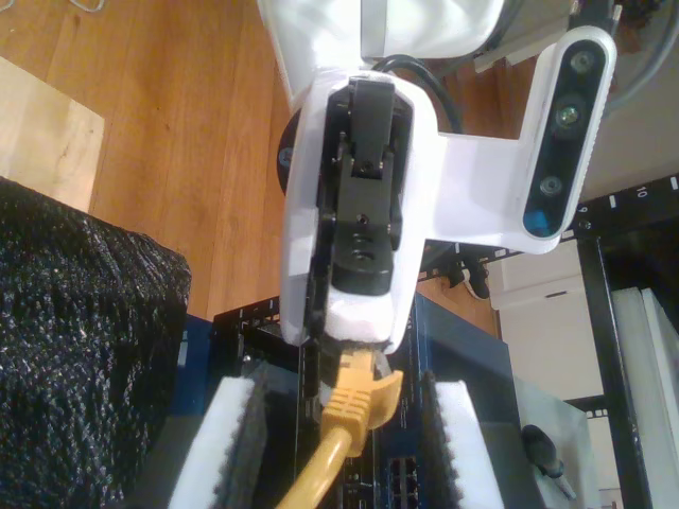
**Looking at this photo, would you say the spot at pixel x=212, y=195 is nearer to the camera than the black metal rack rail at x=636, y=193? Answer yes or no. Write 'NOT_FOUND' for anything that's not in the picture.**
No

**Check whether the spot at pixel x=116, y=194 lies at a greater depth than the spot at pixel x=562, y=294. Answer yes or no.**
No

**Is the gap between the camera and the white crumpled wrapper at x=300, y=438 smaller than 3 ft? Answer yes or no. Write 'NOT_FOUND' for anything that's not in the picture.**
NOT_FOUND

